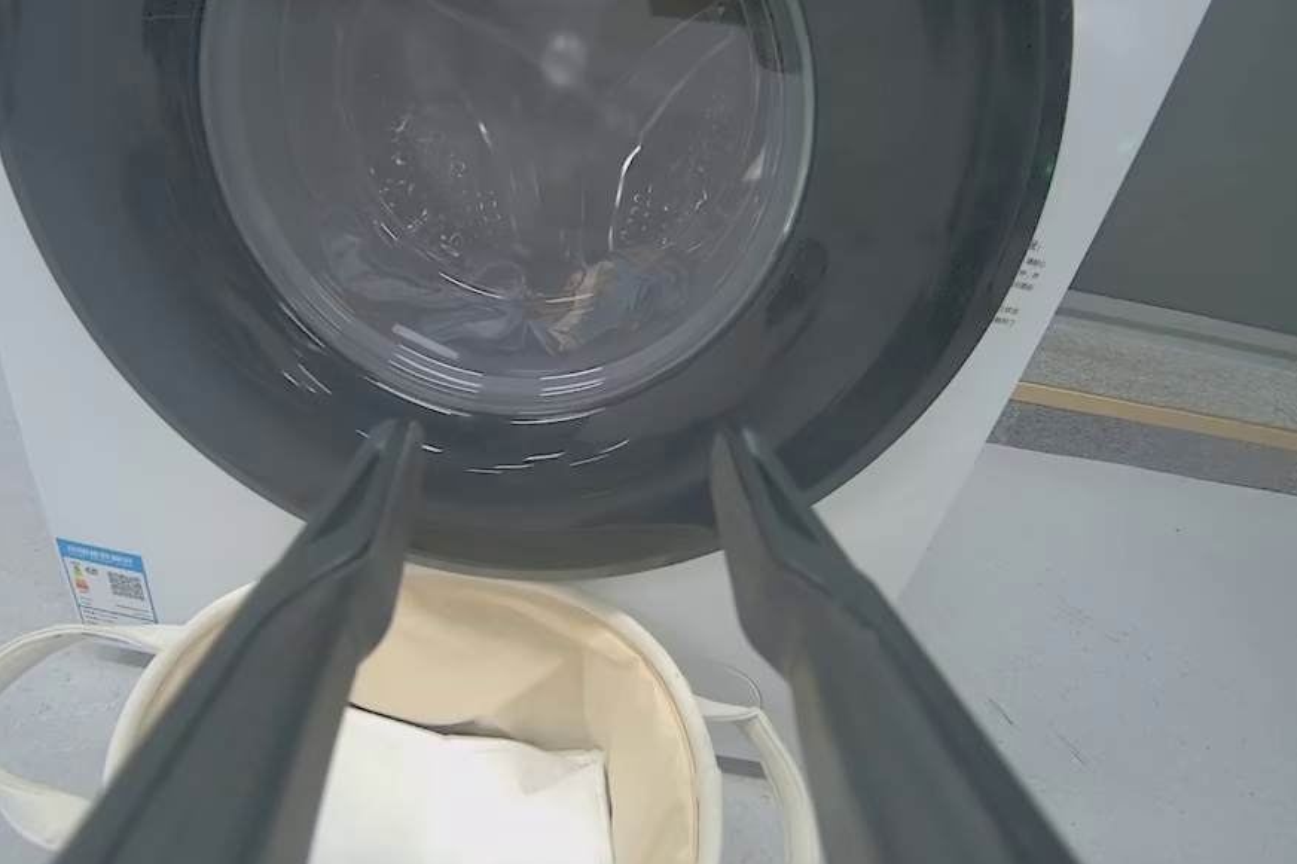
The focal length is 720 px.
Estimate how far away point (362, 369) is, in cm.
44.3
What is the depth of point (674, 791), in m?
0.386
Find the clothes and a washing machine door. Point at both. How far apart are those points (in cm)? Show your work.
Clothes: at (568, 302), depth ≈ 45.9 cm
Washing machine door: at (89, 219), depth ≈ 36.0 cm
Gap in the image plane ≈ 24.3 cm
Depth gap = 45.9 - 36.0 = 9.9 cm
Total distance = √(gap in the image plane² + depth gap²) = √(24.3² + 9.9²) = 26.2 cm
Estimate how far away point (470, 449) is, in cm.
43.3
